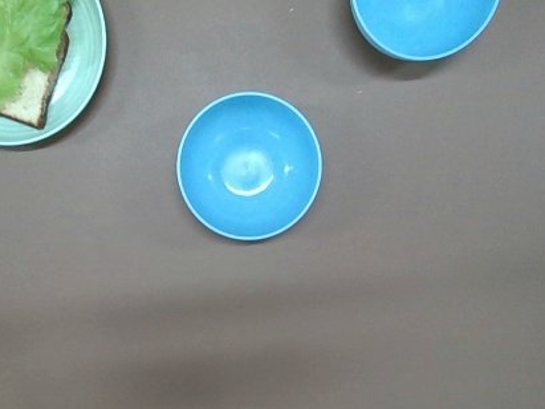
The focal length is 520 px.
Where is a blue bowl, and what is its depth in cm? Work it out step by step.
Pixel: (419, 7)
Edges: (353, 9), (496, 9)
Apparent span = 496 − 353 = 143 px
Physical span ≈ 12.1 cm
Distance = focal length × physical span / apparent span = 520 × 12.1 / 143 = 44.0 cm
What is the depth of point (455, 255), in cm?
53.4
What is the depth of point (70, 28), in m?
0.497
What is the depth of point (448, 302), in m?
0.543
